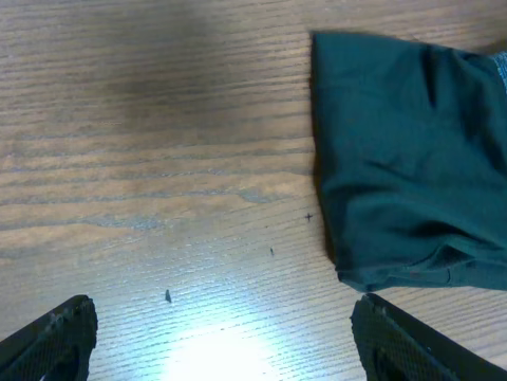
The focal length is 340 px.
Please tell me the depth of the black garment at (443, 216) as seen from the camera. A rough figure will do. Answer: 25 cm
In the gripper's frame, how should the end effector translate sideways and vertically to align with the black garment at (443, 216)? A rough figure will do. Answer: right 16 cm and down 6 cm
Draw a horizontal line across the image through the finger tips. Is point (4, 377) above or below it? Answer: below
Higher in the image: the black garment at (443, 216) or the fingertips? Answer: the black garment at (443, 216)
